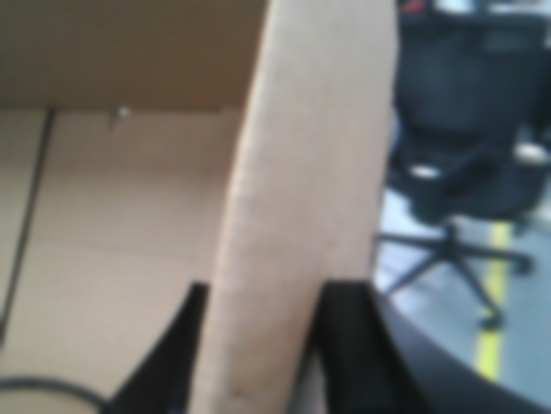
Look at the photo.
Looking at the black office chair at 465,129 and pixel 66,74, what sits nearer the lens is pixel 66,74.
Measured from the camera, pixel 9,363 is 385 millimeters away.
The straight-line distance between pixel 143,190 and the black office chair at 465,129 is 841 millimeters.
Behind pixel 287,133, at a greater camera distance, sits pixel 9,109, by 355 millimeters.
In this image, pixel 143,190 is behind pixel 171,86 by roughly 61 millimeters.
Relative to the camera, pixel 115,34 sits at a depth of 267 millimeters.
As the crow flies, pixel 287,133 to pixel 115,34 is 224 millimeters.
